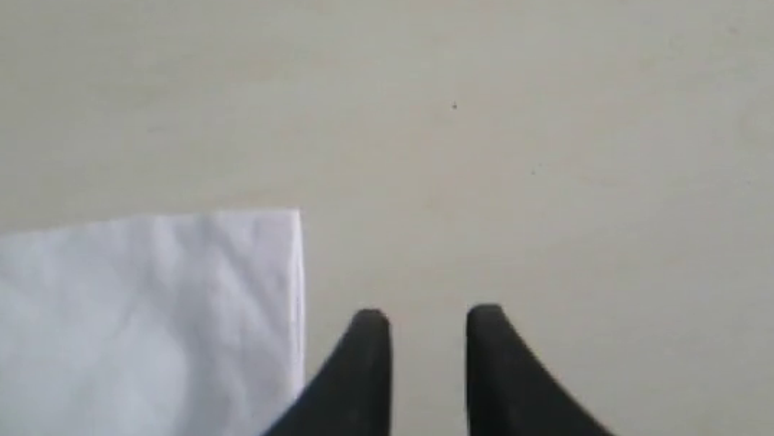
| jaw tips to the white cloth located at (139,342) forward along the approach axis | 1.6 inches |
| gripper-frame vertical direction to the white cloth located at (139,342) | down |
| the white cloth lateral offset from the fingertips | 2.7 inches to the left |
